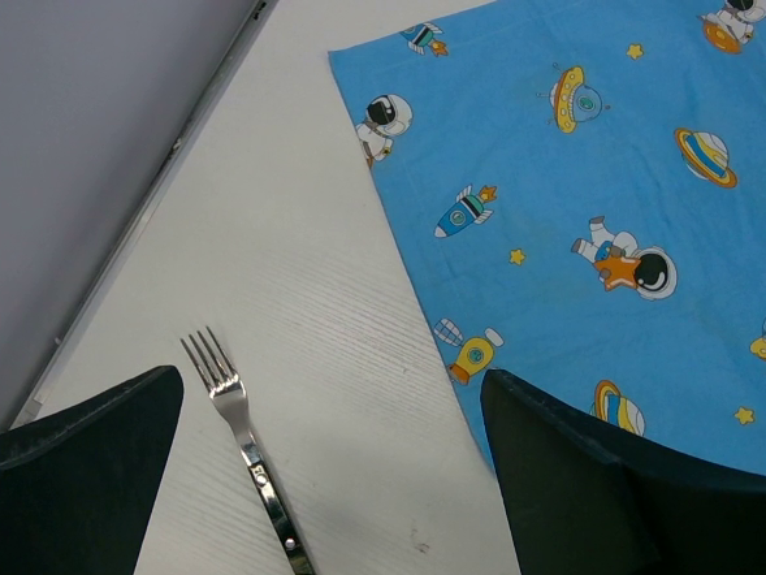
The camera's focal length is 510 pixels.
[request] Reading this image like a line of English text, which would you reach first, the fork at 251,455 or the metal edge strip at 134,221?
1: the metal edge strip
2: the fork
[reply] 1
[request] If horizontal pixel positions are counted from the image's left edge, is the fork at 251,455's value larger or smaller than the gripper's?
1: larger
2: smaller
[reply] 2
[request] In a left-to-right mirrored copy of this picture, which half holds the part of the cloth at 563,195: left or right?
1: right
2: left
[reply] 2
